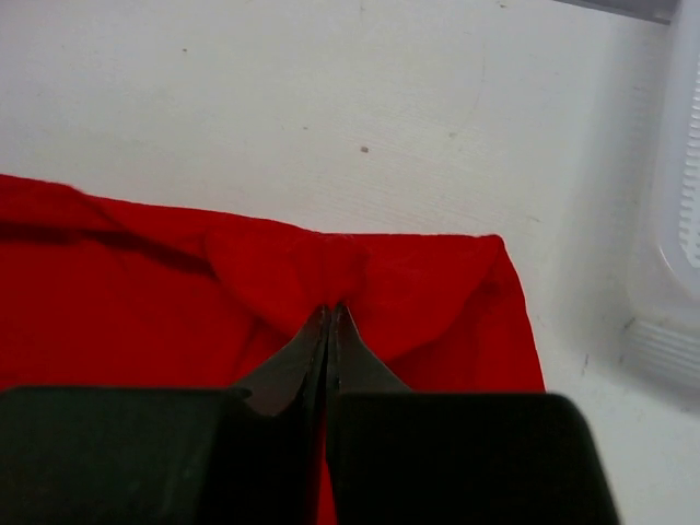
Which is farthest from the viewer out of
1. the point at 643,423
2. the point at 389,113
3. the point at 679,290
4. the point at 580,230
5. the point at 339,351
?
the point at 389,113

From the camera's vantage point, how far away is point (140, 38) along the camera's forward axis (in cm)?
41.7

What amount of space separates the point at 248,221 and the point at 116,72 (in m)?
0.222

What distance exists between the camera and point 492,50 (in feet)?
1.268

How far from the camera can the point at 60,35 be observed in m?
0.425

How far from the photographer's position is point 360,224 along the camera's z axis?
1.083ft

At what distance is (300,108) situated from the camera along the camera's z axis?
374 mm

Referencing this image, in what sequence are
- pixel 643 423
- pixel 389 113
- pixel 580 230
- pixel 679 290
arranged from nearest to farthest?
1. pixel 679 290
2. pixel 643 423
3. pixel 580 230
4. pixel 389 113

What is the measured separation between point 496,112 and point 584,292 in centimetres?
16.7

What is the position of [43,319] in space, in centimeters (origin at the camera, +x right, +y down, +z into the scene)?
(-22.9, 3.8, 31.6)

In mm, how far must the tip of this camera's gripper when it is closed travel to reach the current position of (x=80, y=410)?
118

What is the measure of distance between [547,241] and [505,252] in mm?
34

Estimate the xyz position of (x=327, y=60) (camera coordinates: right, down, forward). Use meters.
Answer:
(-0.021, -0.192, 0.393)

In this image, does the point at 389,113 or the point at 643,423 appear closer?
the point at 643,423

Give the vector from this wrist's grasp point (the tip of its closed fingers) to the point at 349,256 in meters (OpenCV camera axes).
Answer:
(0.006, -0.021, 0.005)

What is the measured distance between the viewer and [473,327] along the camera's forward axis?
11.54 inches

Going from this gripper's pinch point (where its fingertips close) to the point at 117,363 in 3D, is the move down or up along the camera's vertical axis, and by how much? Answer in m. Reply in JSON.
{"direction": "down", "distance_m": 0.050}

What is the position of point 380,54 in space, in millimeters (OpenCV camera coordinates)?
(27, -198, 392)

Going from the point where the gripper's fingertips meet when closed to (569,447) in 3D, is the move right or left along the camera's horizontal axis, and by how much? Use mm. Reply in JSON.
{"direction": "right", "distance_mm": 22}

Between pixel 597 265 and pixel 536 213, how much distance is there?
0.057m

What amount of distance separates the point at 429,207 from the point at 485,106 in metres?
0.110

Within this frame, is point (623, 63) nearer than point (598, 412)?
No

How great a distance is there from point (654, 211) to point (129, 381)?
33.6cm

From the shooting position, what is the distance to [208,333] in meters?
0.305

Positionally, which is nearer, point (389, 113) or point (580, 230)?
point (580, 230)

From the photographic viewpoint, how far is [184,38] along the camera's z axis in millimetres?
414

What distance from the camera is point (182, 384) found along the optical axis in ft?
0.960
